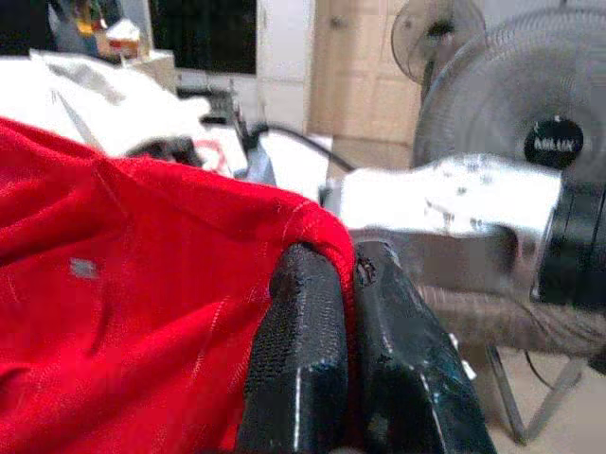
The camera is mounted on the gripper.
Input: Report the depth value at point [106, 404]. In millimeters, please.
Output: 109 mm.
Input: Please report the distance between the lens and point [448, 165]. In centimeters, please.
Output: 18.3 cm.
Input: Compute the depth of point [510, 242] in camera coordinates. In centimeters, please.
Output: 16.2 cm.
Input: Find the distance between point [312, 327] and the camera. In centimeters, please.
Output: 6.2 cm.
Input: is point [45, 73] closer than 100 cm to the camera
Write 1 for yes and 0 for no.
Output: 1
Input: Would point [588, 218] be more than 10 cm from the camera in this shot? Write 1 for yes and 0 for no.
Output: 1
